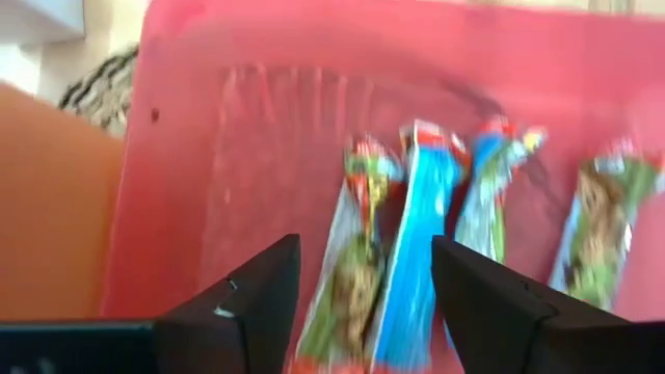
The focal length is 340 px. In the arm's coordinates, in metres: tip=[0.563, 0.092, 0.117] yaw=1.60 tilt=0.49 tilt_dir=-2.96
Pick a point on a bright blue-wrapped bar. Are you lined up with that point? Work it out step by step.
Bright blue-wrapped bar: at (414, 259)
Going straight down, the gripper lands at: (365, 244)
Offset right in the picture: about 0.025 m
Offset up in the picture: about -0.008 m
Picture right, in the arm's axes = (cos(yaw), sin(yaw)) = (cos(1.60), sin(1.60)) = (-0.029, 1.000)
Picture up, in the arm's axes = (-sin(yaw), cos(yaw)) = (-1.000, -0.029)
Move = offset right * picture right + offset up * picture up = 0.025 * (-0.029, 1.000) + (-0.008) * (-1.000, -0.029) = (0.007, 0.025) m
New position = tip + move = (0.563, 0.092) + (0.007, 0.025) = (0.570, 0.117) m
Length of the move = sqrt(0.007^2 + 0.025^2) = 0.026 m
Lined up (within 0.02 m)? 0.026 >= 0.02, so no
